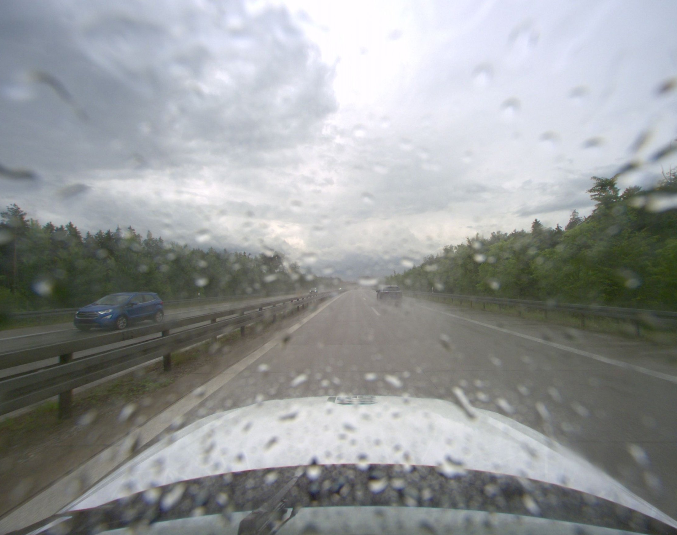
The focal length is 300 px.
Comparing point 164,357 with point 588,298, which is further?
point 588,298

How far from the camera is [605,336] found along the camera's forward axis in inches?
322

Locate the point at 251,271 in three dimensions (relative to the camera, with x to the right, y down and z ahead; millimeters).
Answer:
(-15937, 882, 55334)

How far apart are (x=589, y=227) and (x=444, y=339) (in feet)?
40.1

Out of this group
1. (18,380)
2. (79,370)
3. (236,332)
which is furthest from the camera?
(236,332)

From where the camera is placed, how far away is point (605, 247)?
13.6 meters

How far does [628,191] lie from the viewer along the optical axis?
12.5 meters

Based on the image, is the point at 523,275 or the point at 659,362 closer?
the point at 659,362

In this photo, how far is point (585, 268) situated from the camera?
14239 mm

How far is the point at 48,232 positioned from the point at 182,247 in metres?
14.6

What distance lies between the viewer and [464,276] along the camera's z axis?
94.8 ft

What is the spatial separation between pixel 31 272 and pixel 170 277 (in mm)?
14779

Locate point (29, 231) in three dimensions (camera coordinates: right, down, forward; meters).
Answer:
(-18.84, -2.07, 18.88)

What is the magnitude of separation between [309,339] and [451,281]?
2741cm

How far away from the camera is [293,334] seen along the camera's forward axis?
960cm

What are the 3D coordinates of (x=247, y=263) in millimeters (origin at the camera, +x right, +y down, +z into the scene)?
(-16353, -498, 54402)

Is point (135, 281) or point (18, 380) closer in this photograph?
point (18, 380)

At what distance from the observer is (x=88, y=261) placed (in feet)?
70.6

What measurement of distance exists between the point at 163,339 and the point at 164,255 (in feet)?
104

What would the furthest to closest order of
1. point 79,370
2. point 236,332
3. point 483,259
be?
point 483,259, point 236,332, point 79,370

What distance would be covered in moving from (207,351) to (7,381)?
4559 millimetres

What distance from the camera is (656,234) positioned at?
11817mm

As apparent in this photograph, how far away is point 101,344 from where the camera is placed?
13.9ft
